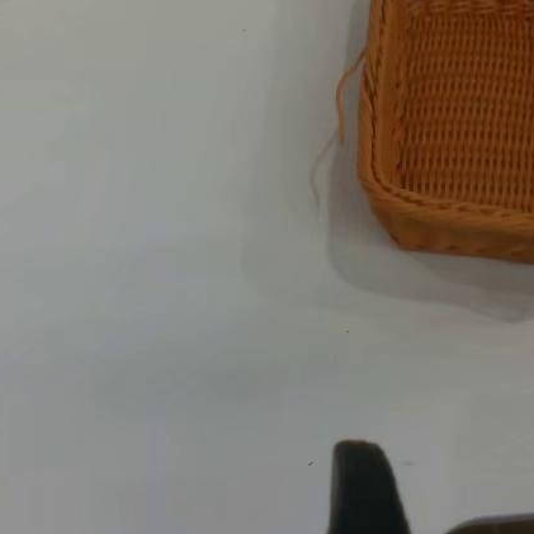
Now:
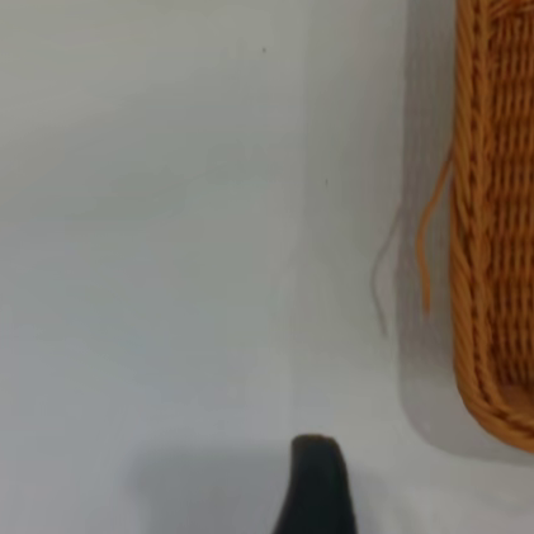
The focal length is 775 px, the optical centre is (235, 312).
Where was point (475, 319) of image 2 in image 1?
[373, 139]
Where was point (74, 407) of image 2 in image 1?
[70, 244]
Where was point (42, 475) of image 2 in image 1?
[39, 288]
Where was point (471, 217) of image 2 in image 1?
[375, 82]
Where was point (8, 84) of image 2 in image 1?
[48, 37]
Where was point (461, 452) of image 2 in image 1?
[372, 289]
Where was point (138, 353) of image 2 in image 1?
[125, 211]
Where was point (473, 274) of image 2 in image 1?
[375, 113]
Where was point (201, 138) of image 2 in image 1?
[189, 78]
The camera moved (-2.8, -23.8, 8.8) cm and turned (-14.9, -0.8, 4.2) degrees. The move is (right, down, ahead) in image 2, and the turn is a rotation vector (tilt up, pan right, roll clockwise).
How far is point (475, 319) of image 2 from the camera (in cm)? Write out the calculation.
In image 1: (373, 139)
Lens distortion: small
Without the rotation = (373, 139) rotated by (14.9, 0.8, -4.2) degrees = (377, -103)
Disparity in y = -103 - 319 = -422 px
Pixels from centre = -103 - 312 = -415 px
Depth = (focal length * move down - pixels from centre * move ahead) / disparity = (775 * (-23.8) - (-415) * 8.8) / (-422) = (-18445 - (-3652)) / (-422) = -14793 / (-422) = 35.1 cm
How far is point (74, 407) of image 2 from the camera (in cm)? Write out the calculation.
In image 1: (70, 244)
Lens distortion: small
Without the rotation = (70, 244) rotated by (14.9, 0.8, -4.2) degrees = (60, 45)
Disparity in y = 45 - 407 = -362 px
Pixels from centre = 45 - 312 = -267 px
Depth = (focal length * move down - pixels from centre * move ahead) / disparity = (775 * (-23.8) - (-267) * 8.8) / (-362) = (-18445 - (-2349.6)) / (-362) = -16095.4 / (-362) = 44.5 cm
